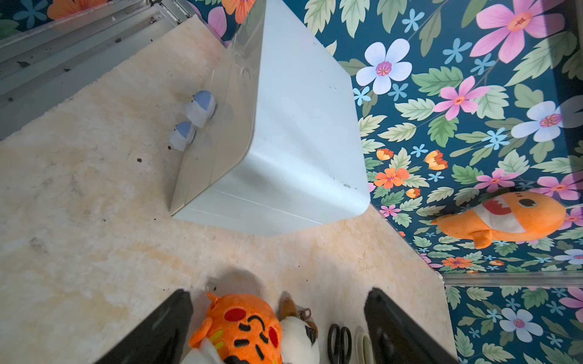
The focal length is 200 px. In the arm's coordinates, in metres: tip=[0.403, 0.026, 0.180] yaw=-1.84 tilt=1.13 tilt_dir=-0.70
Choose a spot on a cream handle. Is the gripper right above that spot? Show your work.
Cream handle: pixel (362, 345)
Going straight down, the gripper lands at: (173, 300)
Gap right in the image ≈ 0.339 m
Gap up in the image ≈ -0.069 m
Image right, in the arm's axes = (cos(yaw), sin(yaw)) = (cos(-1.84), sin(-1.84)) = (-0.266, -0.964)
Image up, in the arm's axes = (-sin(yaw), cos(yaw)) = (0.964, -0.266)
Move = gap right × image right + gap up × image up = 0.339 × (-0.266, -0.964) + (-0.069) × (0.964, -0.266) = (-0.157, -0.308) m
Goal = tip + move = (0.403, 0.026) + (-0.157, -0.308) = (0.246, -0.282) m
Distance to move = √((-0.157)² + (-0.308)²) = 0.346 m
Lined up (within 0.02 m)? 0.346 ≥ 0.02, so no
